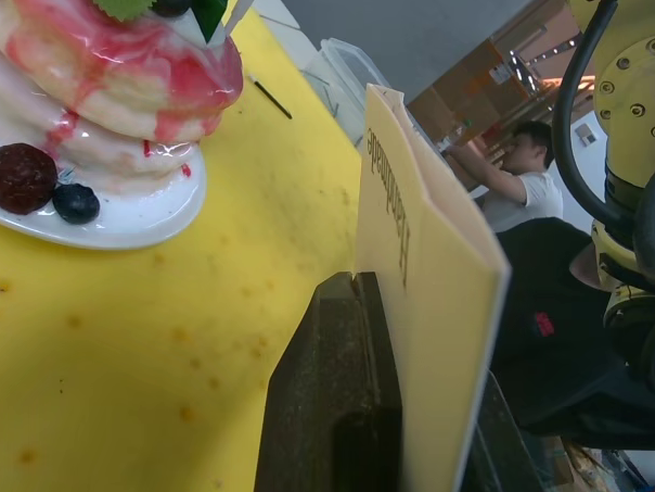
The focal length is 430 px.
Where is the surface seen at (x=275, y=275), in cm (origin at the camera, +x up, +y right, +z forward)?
(-1.6, -2.7, 23.0)

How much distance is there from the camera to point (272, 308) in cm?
21.2

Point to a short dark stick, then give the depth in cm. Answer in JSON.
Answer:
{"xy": [269, 97], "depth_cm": 35.2}

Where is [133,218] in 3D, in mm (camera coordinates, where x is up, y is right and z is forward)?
(10, -73, 163)

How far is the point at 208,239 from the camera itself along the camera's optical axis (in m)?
0.205

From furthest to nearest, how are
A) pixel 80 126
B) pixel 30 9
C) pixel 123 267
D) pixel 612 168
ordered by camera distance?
pixel 612 168
pixel 123 267
pixel 80 126
pixel 30 9

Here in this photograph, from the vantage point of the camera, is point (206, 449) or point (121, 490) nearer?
point (121, 490)

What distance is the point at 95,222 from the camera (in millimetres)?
149

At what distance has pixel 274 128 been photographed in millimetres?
331

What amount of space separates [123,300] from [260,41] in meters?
0.341

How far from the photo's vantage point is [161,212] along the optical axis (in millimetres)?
174

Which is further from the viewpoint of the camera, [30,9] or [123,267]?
[123,267]

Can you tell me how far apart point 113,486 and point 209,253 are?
10.4 cm

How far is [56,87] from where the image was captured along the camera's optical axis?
0.124 metres

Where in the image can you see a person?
[524,174]

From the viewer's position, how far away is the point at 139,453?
0.127 metres

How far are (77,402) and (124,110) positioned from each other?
0.287 ft

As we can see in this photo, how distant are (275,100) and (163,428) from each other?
282 mm

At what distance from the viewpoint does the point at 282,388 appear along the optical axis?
63 millimetres
